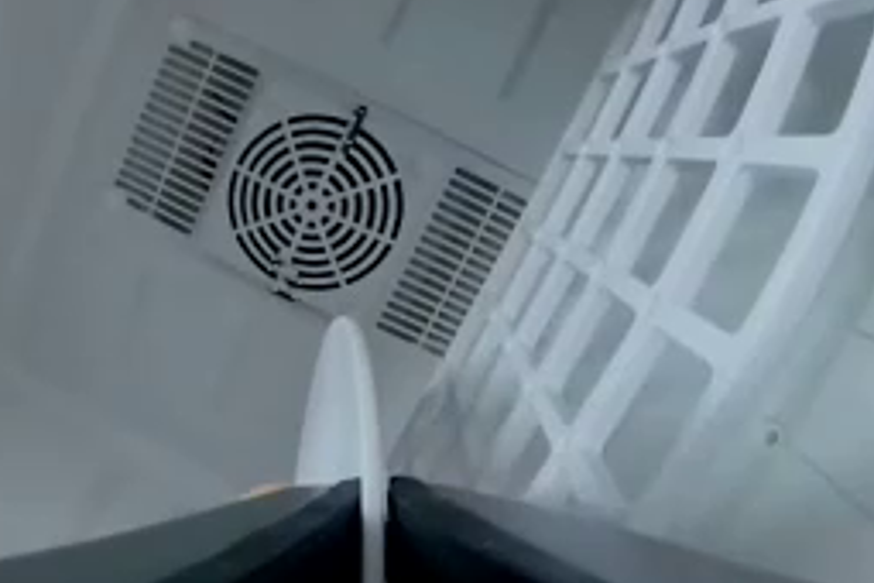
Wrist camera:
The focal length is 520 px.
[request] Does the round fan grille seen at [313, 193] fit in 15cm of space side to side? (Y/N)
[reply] Y
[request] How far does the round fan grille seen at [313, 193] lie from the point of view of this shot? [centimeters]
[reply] 22.9cm
